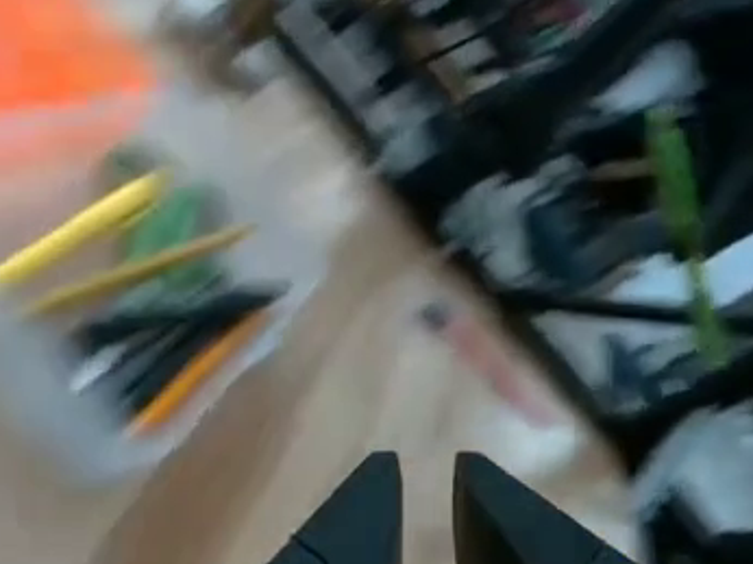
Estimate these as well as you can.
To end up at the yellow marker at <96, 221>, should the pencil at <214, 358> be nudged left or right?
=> Left
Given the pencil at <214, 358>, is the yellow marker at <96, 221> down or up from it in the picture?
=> Up
